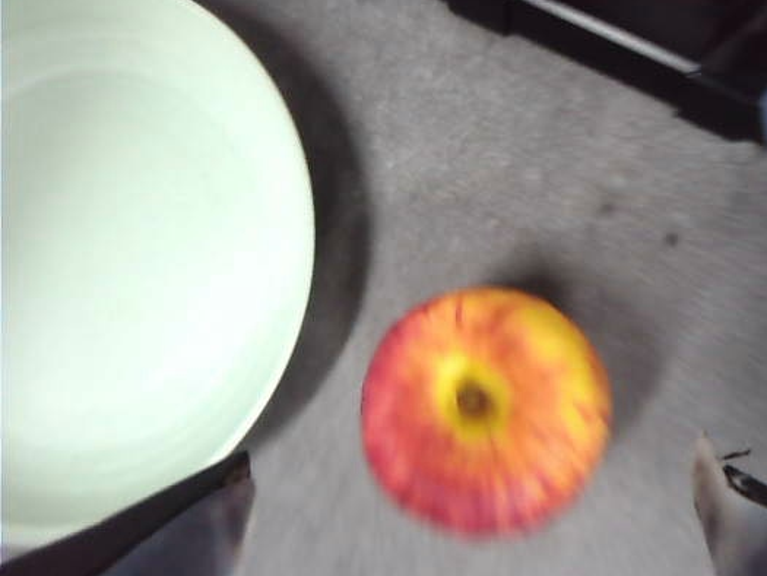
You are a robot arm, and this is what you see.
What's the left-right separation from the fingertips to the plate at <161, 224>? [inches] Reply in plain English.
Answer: The left/right displacement of the plate at <161, 224> relative to the tool tip is 4.6 in left.
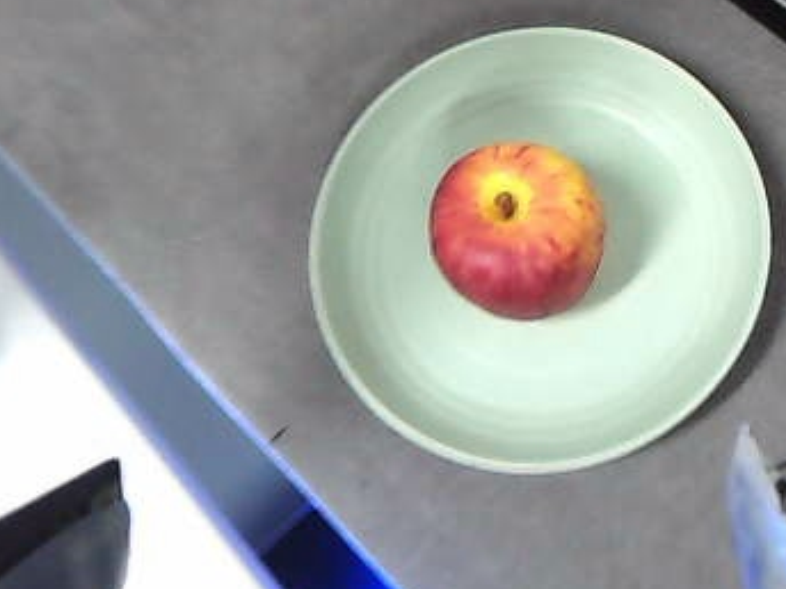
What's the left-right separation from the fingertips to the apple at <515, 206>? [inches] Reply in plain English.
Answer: The left/right displacement of the apple at <515, 206> relative to the tool tip is 1.2 in right.
